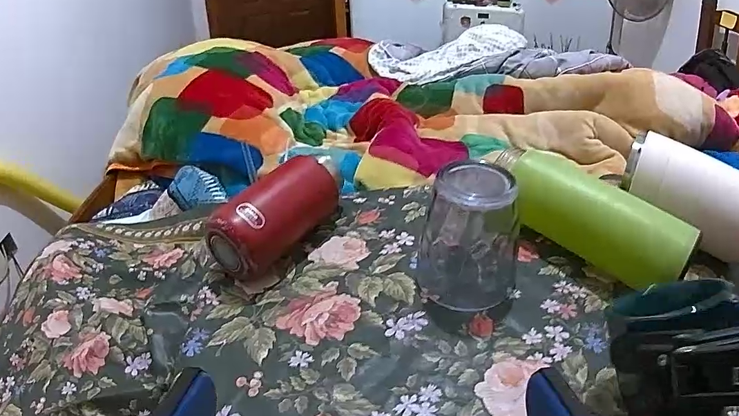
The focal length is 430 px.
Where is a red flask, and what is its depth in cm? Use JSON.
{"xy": [249, 232], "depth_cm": 29.1}
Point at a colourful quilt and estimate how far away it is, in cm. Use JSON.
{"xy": [226, 107], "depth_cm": 66.6}
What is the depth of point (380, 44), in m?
1.01
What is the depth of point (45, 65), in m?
1.04
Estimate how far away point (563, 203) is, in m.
0.29
